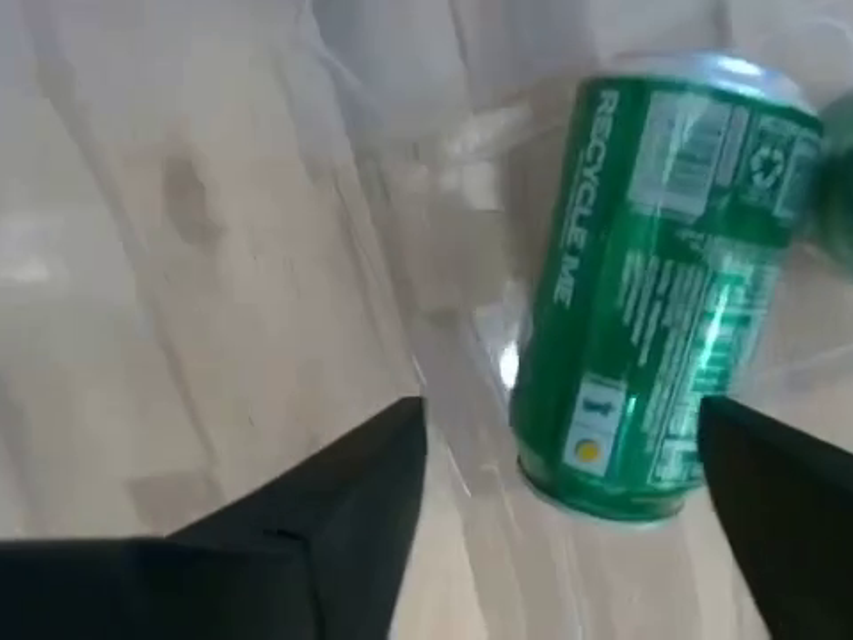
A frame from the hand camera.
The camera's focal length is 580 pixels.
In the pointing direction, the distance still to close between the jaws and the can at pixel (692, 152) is 40 mm.
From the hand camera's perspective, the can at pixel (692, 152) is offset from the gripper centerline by 46 mm up.
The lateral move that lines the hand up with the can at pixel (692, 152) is 30 mm to the right.
